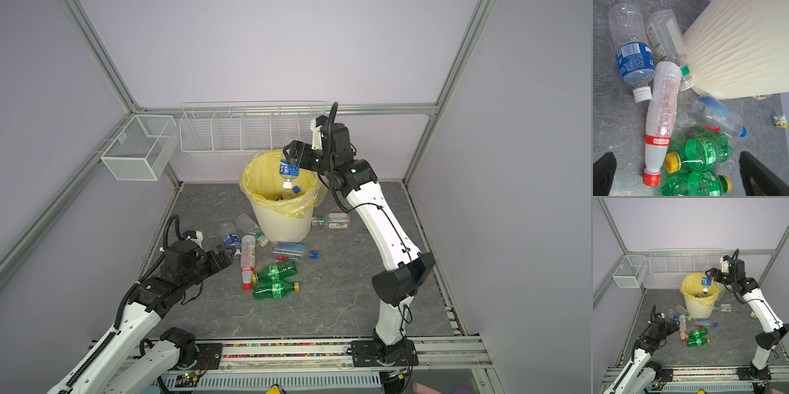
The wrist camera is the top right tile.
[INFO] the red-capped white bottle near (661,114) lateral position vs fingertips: left: 20 millimetres
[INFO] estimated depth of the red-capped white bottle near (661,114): 220 millimetres
